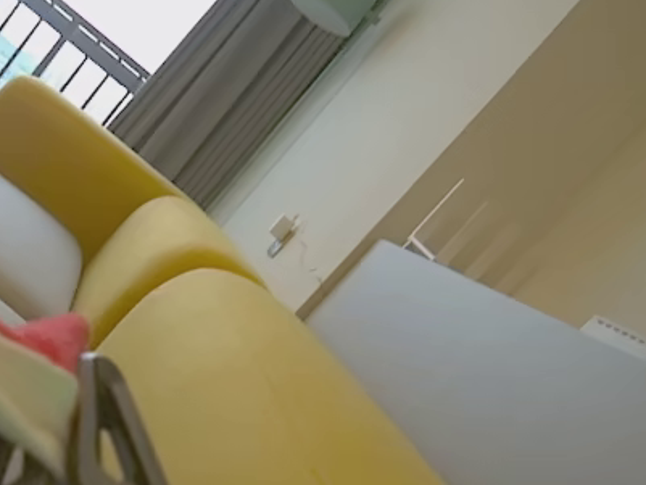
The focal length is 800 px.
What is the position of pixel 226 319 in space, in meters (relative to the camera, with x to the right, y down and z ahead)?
(-0.119, 0.098, 1.030)

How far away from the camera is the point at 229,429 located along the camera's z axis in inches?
26.92

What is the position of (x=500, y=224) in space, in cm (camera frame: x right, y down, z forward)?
(31.9, -3.4, 170.8)

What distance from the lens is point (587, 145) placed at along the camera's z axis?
5.833 feet

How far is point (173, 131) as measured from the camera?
328.2 cm

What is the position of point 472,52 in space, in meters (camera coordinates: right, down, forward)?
(0.328, -0.442, 2.061)

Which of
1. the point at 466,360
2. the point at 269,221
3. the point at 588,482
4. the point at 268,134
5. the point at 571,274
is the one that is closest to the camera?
the point at 588,482

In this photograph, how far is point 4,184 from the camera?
2179 millimetres

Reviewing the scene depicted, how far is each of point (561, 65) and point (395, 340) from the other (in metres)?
0.740

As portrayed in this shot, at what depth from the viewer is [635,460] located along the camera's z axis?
32.09 inches

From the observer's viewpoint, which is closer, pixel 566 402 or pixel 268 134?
pixel 566 402

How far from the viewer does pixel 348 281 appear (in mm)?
1649

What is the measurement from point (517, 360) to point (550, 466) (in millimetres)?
193

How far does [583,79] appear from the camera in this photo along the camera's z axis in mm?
1773

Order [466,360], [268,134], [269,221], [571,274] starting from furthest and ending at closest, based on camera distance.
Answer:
[268,134], [269,221], [571,274], [466,360]

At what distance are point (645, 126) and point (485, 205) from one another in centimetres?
34.7

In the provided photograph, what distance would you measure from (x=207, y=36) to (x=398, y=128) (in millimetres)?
1491

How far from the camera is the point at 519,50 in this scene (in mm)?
1816

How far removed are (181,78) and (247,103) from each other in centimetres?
28.9

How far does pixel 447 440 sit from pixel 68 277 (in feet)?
3.703

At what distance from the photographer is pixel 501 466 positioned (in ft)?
3.064

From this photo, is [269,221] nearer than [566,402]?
No
